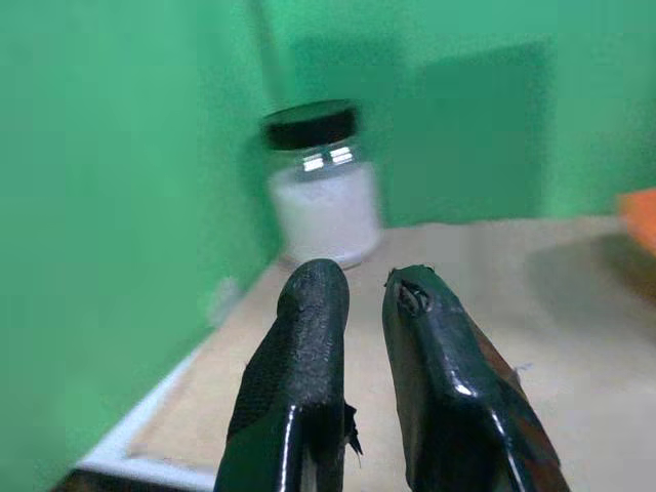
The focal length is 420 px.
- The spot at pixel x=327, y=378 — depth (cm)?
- 6.2 cm.
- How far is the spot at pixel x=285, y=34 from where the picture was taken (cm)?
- 43.7 cm.
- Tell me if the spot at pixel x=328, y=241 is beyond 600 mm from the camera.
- No.
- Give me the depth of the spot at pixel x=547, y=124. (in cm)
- 40.9 cm.
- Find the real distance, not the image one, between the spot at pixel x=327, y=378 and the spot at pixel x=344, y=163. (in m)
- 0.358 m.
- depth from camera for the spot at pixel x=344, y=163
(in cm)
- 40.6 cm.
